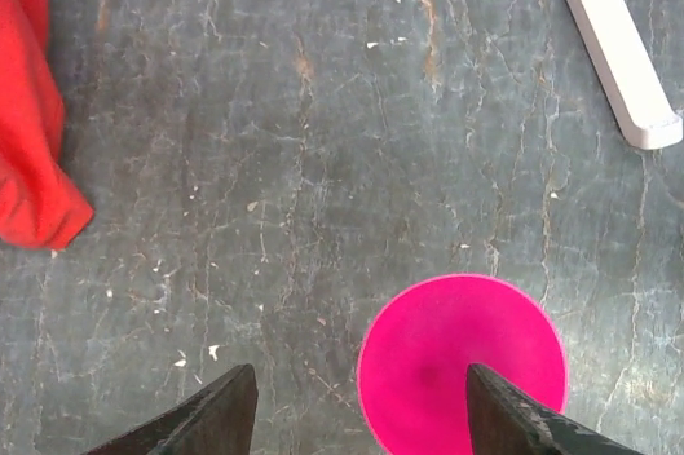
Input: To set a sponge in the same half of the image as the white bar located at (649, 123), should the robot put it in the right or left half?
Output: Right
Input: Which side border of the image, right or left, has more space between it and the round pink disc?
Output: Left
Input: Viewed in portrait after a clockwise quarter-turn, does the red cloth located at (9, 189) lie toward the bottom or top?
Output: Top
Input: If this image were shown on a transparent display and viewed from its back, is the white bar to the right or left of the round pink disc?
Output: Left
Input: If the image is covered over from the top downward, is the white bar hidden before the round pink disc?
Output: Yes
